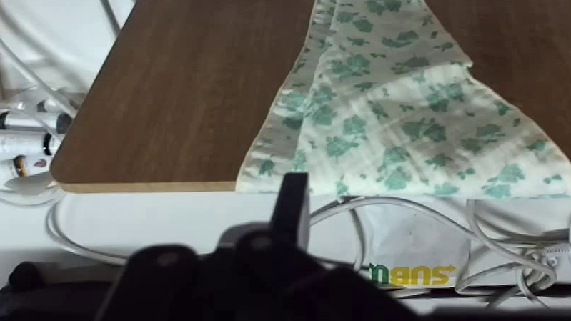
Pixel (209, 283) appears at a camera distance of 11cm.
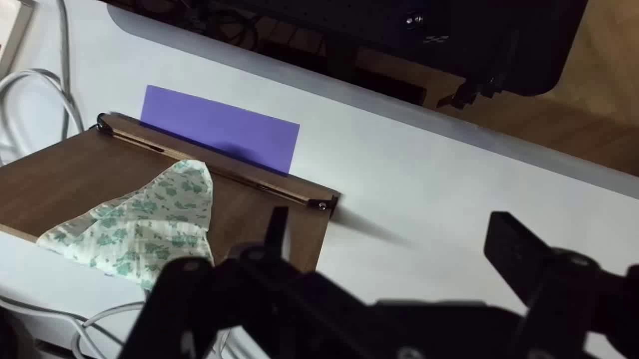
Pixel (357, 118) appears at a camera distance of 59cm.
